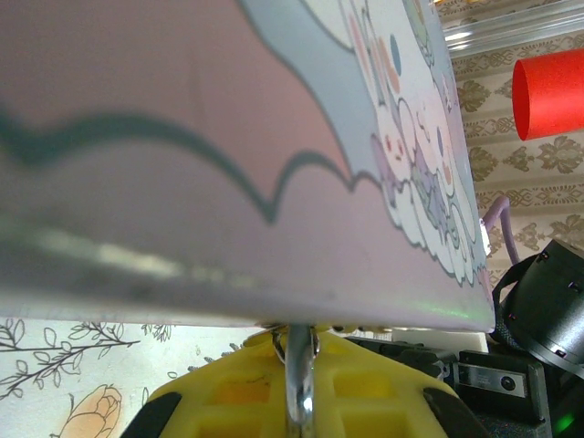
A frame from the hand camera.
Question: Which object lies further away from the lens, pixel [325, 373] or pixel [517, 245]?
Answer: pixel [517, 245]

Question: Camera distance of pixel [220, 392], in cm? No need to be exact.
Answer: 7 centimeters

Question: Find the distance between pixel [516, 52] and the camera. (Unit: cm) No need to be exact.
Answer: 67 centimeters

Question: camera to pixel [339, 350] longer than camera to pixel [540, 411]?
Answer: no

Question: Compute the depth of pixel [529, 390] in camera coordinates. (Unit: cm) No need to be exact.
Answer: 15 centimeters

